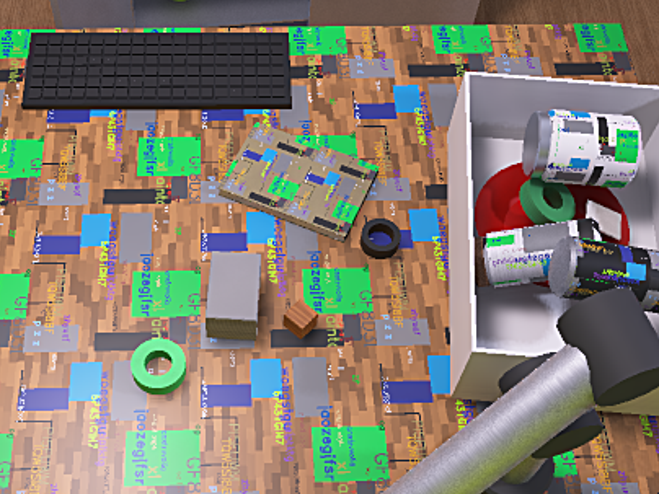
<question>Camera distance of the box at (234,295)?</question>
<answer>1.11 m</answer>
<question>Please tell me the depth of the jar at (581,147) as seen from the camera.</question>
<answer>1.16 m</answer>
<question>Please give distance of the box at (234,295) from the jar at (581,147).</question>
<answer>0.44 m</answer>
<question>For this image, determine the depth of pixel (495,127).</question>
<answer>1.30 m</answer>
<question>What is the depth value of the keyboard at (157,70)?</question>
<answer>1.32 m</answer>
<question>Need depth of pixel (464,181) from the camera.</question>
<answer>1.15 m</answer>
